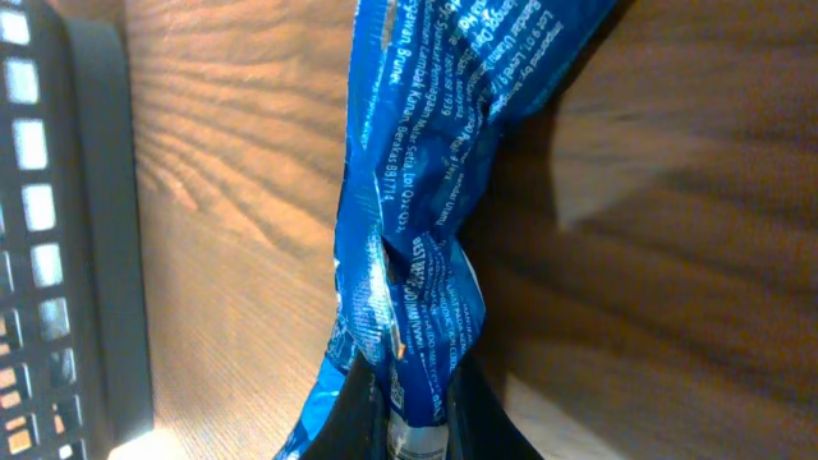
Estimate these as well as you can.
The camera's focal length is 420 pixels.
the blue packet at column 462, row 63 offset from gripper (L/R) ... Right by 10 millimetres.
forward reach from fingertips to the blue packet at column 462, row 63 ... 5 millimetres.
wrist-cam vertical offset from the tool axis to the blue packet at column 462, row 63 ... Up by 67 millimetres.
